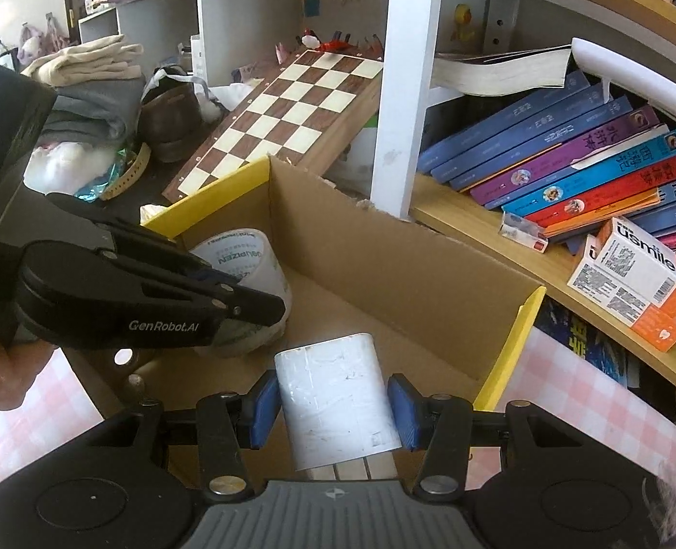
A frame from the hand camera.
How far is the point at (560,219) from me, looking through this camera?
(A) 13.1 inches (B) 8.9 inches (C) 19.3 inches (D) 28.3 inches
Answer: (A)
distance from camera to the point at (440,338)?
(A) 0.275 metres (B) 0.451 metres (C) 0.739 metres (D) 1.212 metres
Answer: (A)
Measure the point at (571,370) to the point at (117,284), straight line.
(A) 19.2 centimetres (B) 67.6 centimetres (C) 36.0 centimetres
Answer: (C)
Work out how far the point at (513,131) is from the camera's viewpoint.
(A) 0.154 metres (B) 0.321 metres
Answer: (B)
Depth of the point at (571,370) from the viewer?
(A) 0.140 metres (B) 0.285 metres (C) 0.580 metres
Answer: (B)
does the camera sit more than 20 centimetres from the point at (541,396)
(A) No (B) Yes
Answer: (B)
